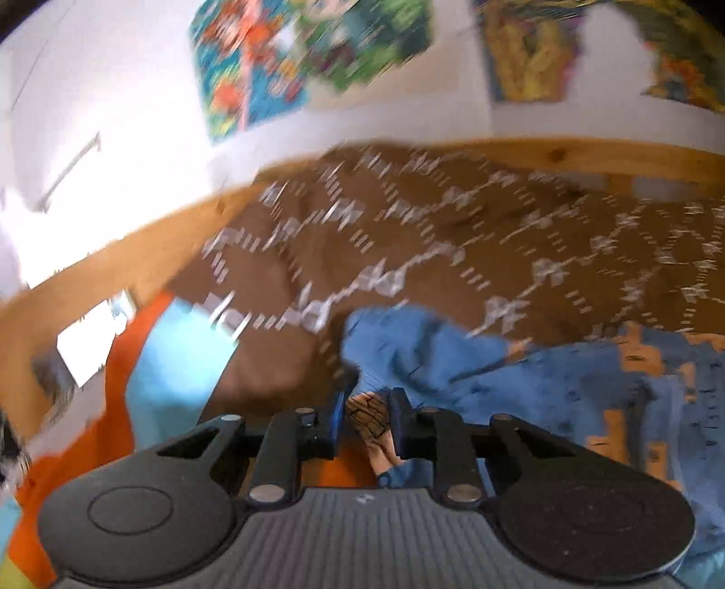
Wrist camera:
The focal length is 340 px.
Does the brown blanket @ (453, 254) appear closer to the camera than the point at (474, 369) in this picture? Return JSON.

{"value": false}

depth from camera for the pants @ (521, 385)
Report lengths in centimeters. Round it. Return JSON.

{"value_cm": 19}

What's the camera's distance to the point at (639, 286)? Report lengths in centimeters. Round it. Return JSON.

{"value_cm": 26}

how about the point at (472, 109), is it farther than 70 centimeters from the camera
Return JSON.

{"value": false}

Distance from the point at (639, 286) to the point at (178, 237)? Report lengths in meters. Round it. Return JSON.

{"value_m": 0.50}

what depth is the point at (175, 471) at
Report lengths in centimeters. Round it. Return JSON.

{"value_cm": 6}

